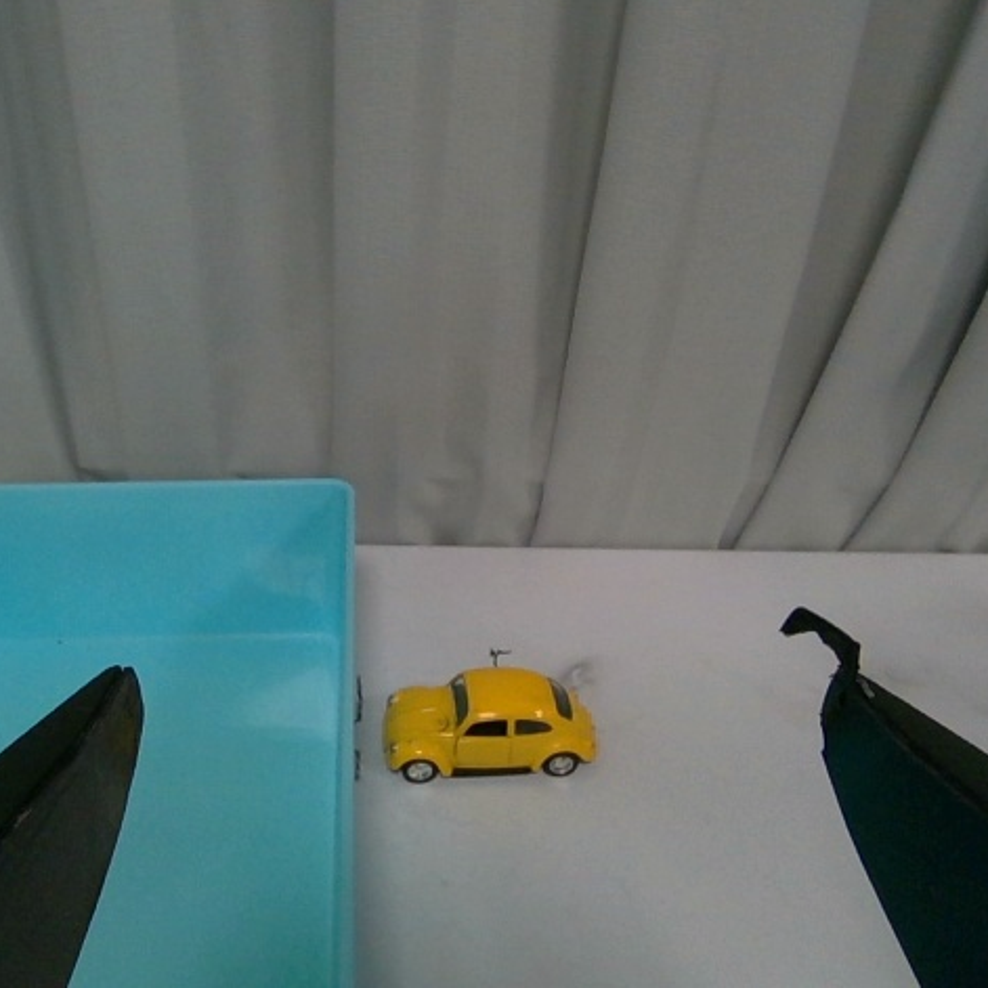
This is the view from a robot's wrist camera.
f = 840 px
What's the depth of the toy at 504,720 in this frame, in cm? 39.6
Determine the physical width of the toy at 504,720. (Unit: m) 0.050
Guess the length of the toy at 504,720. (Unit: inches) 4.0
